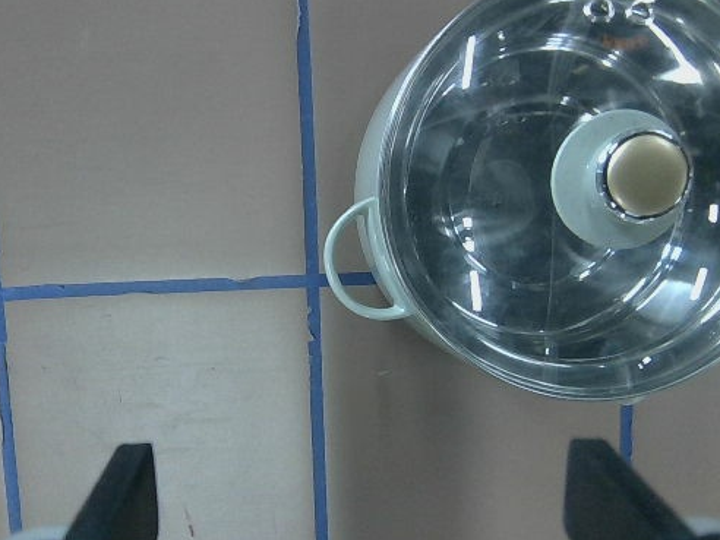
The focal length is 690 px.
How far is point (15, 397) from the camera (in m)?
0.518
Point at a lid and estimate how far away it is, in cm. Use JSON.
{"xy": [572, 201], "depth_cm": 33.9}
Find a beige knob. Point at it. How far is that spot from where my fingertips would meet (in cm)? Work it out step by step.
Where the fingertips would meet: pixel (359, 461), depth: about 15.9 cm
Beige knob: pixel (647, 169), depth: about 31.7 cm
Ahead = object depth - fingertip depth = 31.7 - 15.9 = 15.8 cm
Right of the fingertips: about 14.5 cm
Down from the fingertips: about -9.7 cm
Total distance = sqrt(ahead^2 + right^2 + down^2) = sqrt(15.8^2 + 14.5^2 + (-9.7)^2) = 23.5 cm
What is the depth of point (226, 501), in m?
0.529
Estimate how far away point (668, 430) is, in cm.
52.8
